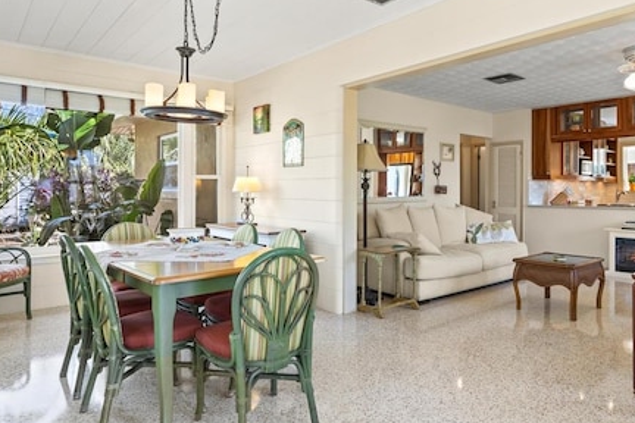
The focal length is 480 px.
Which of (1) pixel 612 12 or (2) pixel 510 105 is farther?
(2) pixel 510 105

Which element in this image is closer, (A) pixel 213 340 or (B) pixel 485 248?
(A) pixel 213 340

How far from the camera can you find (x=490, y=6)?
3.21 m

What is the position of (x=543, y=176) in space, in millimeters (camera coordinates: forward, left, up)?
(7274, -3570, 545)

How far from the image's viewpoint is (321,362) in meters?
3.48

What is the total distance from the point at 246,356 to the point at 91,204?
165 inches

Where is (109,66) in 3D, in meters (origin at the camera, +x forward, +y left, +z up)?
(5.45, 2.25, 1.58)

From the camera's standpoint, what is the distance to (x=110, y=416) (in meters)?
2.77

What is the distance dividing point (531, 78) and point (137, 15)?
426cm

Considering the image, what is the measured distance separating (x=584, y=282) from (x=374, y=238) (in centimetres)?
233

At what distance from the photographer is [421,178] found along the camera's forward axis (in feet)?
22.4

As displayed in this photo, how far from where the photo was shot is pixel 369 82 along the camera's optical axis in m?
4.42

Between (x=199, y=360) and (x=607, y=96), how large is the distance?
6.35m

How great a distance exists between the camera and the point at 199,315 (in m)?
3.47

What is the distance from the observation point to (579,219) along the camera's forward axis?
6848 mm

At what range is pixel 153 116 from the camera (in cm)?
319

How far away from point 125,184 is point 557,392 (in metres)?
5.07

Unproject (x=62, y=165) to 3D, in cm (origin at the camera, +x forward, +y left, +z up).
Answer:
(566, 282, 52)

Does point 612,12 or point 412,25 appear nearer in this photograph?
point 612,12

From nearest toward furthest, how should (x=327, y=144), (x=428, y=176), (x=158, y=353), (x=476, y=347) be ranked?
(x=158, y=353) → (x=476, y=347) → (x=327, y=144) → (x=428, y=176)

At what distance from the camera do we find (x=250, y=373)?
95.9 inches

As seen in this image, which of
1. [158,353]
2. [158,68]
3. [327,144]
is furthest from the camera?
[158,68]

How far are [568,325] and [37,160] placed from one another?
570cm
